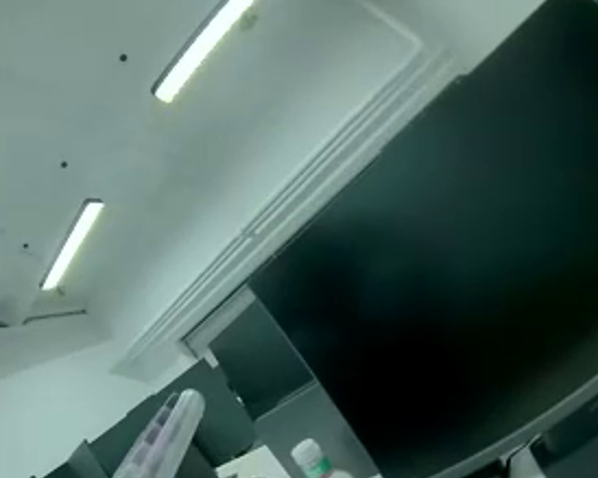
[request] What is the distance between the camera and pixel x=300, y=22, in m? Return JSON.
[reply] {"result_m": 3.116}
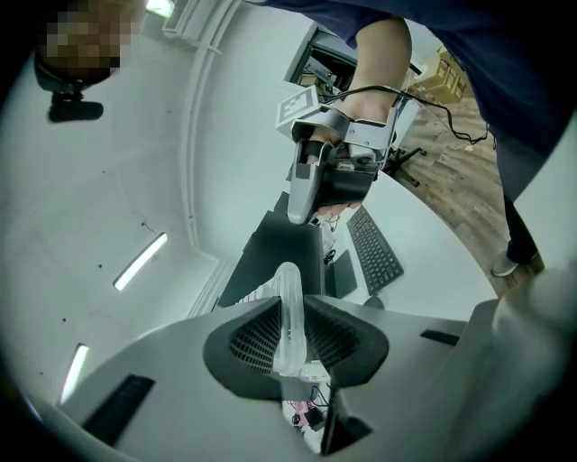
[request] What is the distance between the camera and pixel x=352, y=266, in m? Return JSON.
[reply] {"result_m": 0.533}
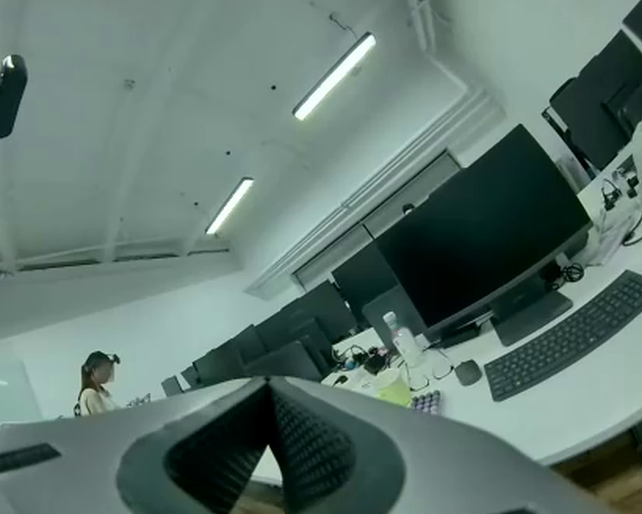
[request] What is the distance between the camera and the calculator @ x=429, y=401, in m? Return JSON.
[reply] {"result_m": 0.504}
